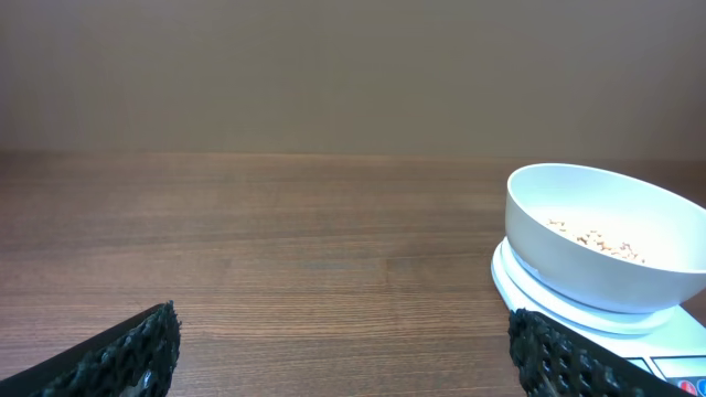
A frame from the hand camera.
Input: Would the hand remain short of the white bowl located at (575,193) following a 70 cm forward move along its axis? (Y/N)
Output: N
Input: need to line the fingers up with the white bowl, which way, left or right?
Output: Right
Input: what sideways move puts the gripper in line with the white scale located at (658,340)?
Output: Right by 24.1 cm
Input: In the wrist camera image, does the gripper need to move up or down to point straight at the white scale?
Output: Down
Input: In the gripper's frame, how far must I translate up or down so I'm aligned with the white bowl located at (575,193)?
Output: Down by 8.8 cm
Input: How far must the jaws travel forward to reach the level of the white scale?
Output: 13.3 cm
